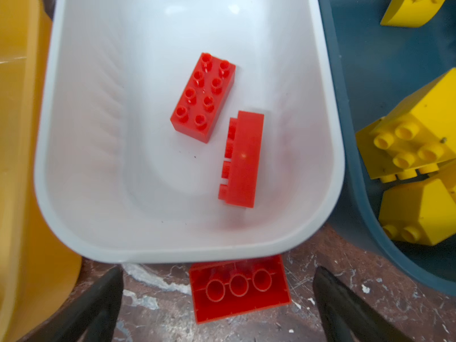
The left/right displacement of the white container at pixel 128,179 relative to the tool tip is 2.9 in left.
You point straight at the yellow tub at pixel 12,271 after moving 3.8 in left and 0.3 in up.
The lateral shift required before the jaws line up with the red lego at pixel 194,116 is 0.6 in left.
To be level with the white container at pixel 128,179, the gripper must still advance 3.2 in.
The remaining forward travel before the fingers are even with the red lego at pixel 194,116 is 3.6 in.
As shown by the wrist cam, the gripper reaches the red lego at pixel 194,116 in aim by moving up.
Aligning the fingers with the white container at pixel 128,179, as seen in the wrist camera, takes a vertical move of 0.3 in up.
